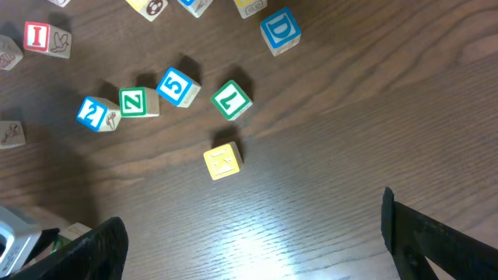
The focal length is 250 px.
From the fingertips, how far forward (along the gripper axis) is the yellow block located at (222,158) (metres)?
Around 0.155 meters forward.

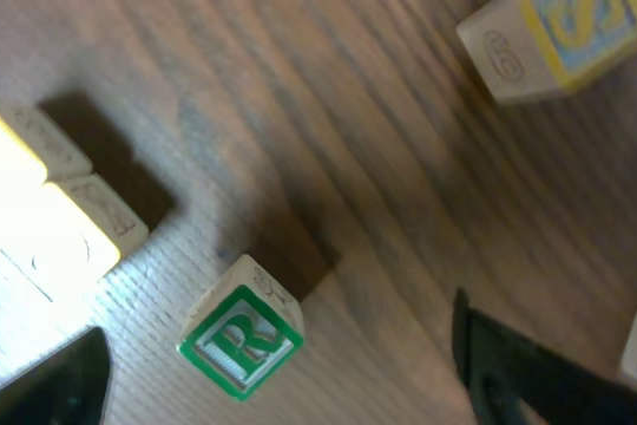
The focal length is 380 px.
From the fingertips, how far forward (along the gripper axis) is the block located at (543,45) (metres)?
Around 0.042 meters forward.

